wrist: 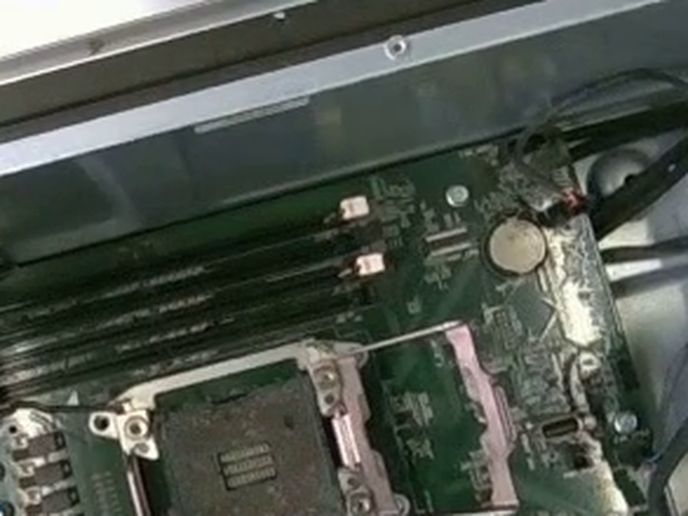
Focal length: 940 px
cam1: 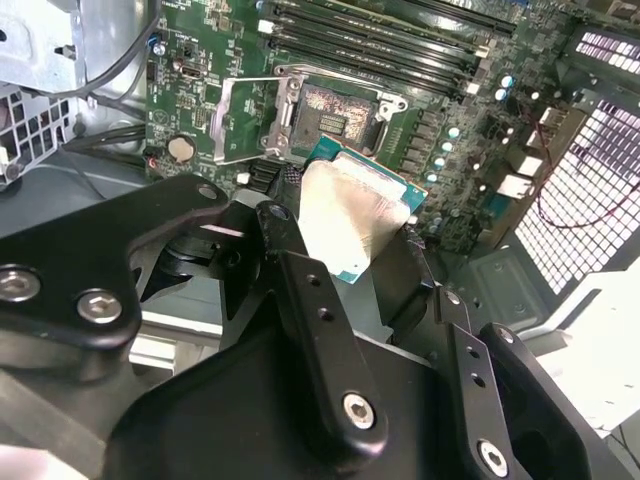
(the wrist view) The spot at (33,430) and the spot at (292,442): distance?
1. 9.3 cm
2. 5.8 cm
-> 1
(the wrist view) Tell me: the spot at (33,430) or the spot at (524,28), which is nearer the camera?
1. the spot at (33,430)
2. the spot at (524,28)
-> 2
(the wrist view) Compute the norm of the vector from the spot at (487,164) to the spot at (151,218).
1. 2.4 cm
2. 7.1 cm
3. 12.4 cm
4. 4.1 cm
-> 3
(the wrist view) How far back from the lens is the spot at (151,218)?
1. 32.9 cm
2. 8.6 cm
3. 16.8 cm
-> 1
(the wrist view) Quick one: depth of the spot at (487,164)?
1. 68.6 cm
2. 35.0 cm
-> 2
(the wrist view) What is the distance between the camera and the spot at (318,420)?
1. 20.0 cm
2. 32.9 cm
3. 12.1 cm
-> 2
